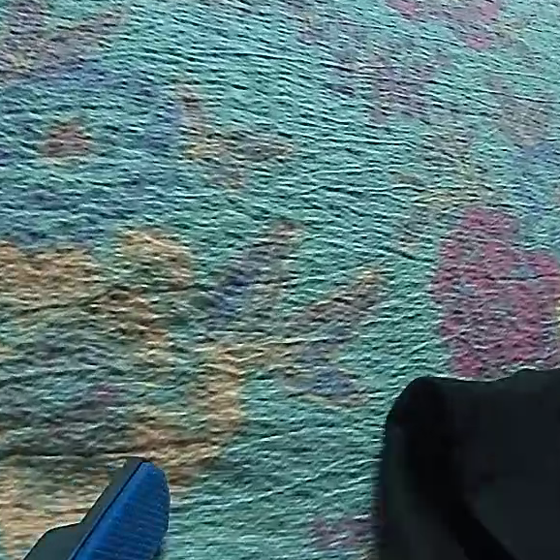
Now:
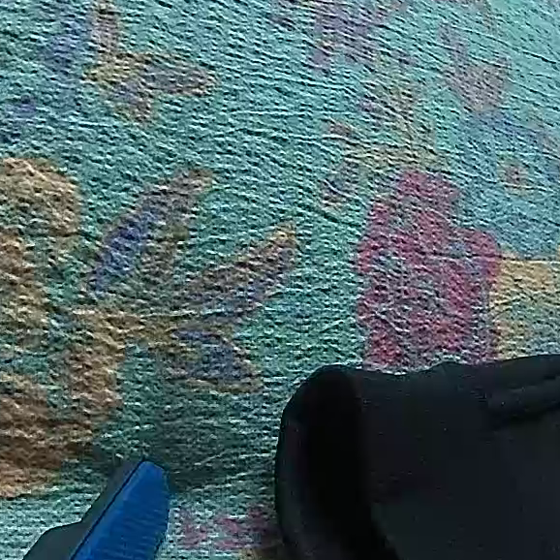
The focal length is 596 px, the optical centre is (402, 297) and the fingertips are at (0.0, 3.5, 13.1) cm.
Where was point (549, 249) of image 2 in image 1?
out of view
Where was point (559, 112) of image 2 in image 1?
out of view
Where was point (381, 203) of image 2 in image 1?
[450, 240]
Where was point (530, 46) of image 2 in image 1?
out of view
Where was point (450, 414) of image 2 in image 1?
[528, 411]
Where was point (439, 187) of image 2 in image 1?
[500, 219]
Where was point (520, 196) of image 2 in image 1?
out of view
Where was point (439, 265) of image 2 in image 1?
[508, 288]
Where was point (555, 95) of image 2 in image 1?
out of view
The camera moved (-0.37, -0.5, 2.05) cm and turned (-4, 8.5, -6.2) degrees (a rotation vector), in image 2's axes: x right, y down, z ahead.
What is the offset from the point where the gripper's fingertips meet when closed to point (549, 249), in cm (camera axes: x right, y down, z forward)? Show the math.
Match in image 1: out of view, so can't triangulate
Estimated depth ≈ 19.2 cm
Right of the camera ≈ 4.9 cm
Down from the camera ≈ -1.6 cm
From the fingertips = (right, down, depth) − fingertips = (4.9, -1.6, 19.2) − (0.0, 3.5, 13.1) = (4.9, -5.1, 6.1) cm
Would closing now pinch that exact spot? no
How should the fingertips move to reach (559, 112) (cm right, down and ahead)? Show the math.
Match in image 1: out of view, so can't triangulate
Estimated depth ≈ 22.5 cm
Right of the camera ≈ 6.3 cm
Down from the camera ≈ -7.4 cm
From the fingertips = (right, down, depth) − fingertips = (6.3, -7.4, 22.5) − (0.0, 3.5, 13.1) = (6.3, -10.9, 9.4) cm
Would closing now pinch that exact spot? no
